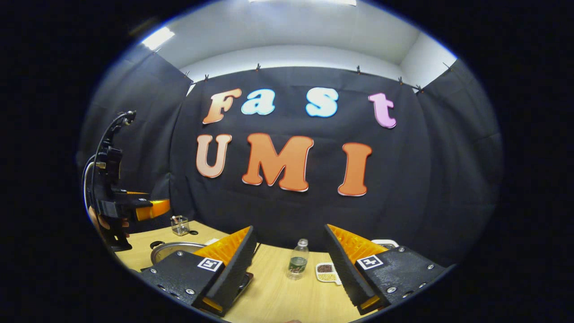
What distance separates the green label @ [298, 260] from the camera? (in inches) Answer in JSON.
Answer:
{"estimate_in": 17.1}
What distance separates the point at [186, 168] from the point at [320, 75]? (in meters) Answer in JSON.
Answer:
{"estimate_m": 1.237}
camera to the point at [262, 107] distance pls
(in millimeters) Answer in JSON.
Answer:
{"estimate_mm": 835}
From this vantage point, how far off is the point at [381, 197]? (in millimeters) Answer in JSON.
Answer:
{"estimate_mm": 706}
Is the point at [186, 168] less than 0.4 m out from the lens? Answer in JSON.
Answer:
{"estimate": false}
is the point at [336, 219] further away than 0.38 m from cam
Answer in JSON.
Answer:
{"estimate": true}
